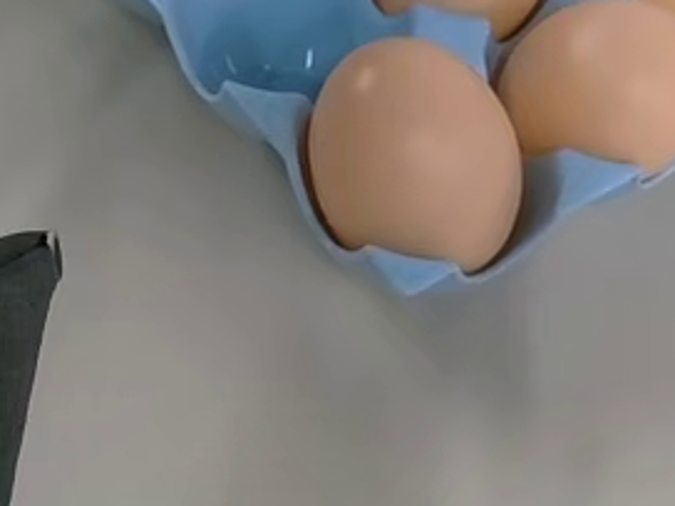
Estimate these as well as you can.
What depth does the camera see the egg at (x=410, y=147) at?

around 18 cm

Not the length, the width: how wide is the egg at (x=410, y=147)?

around 4 cm

